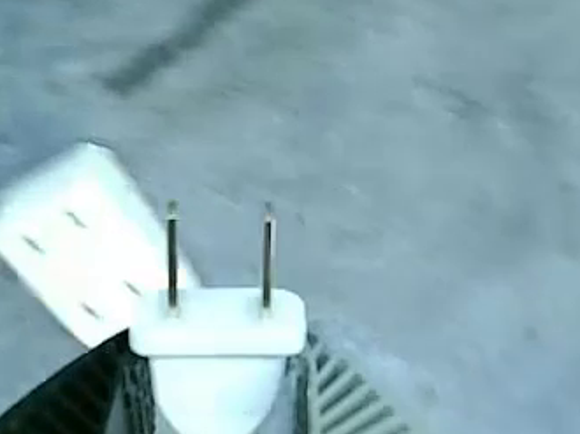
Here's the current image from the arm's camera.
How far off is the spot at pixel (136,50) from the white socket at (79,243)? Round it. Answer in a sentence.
I'd say 5cm.
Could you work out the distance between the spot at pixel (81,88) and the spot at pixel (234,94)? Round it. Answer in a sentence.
The distance is about 4cm.
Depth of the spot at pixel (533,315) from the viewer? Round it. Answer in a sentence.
It's about 22cm away.
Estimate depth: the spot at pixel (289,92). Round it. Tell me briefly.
19cm, roughly.
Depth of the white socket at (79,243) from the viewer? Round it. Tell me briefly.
Roughly 18cm.
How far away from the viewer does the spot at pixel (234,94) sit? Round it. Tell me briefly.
Around 19cm.
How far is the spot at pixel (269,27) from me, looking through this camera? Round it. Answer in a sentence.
That's 18cm.
